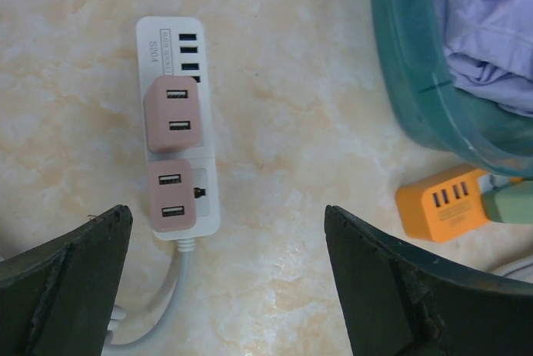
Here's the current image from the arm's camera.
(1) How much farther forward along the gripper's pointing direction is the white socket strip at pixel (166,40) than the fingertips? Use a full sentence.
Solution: Moving straight along its axis, the tool tip reaches the level of the white socket strip at pixel (166,40) after 5.6 inches.
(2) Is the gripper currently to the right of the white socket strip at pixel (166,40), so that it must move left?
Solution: yes
